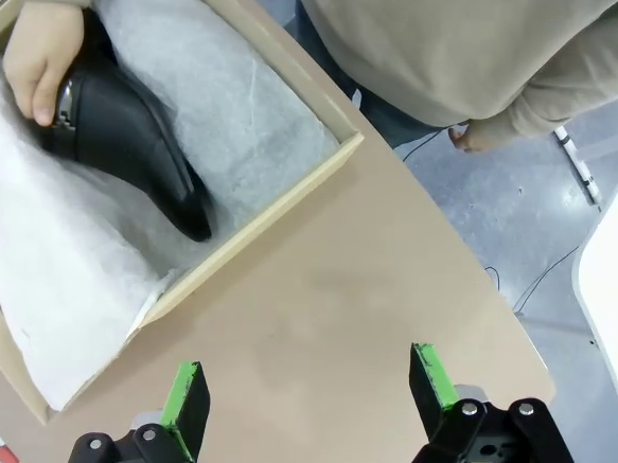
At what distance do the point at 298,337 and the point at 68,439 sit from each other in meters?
0.303

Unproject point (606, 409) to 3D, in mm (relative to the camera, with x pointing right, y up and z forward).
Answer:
(1512, -900, 1377)

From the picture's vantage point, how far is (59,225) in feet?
0.794

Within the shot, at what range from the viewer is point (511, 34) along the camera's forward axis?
0.953ft

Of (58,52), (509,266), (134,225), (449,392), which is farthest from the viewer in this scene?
(509,266)

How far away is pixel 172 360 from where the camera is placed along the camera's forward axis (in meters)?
0.359

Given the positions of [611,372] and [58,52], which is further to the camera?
[611,372]

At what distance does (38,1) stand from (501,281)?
1.531m

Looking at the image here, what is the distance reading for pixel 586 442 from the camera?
1.356 meters

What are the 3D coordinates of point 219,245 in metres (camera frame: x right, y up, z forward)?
(-0.076, -0.012, 0.326)

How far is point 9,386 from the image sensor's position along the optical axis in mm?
334

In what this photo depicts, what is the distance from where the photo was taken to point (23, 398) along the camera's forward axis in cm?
29.8

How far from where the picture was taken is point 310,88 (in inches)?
10.99

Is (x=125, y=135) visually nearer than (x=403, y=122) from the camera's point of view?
Yes

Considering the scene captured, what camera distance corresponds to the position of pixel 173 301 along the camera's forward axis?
0.258 metres

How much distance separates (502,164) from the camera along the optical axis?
137.9 cm

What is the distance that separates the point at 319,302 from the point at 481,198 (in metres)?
1.187

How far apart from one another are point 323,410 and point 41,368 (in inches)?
11.28

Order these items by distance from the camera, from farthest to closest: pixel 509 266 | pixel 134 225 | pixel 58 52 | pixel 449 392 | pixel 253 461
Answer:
1. pixel 509 266
2. pixel 253 461
3. pixel 134 225
4. pixel 58 52
5. pixel 449 392

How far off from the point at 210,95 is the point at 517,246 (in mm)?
1411

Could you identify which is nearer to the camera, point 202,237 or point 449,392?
point 449,392

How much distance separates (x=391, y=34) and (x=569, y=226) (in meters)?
1.457

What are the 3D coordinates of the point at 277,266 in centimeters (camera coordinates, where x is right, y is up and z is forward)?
(-3.1, -3.4, 37.6)
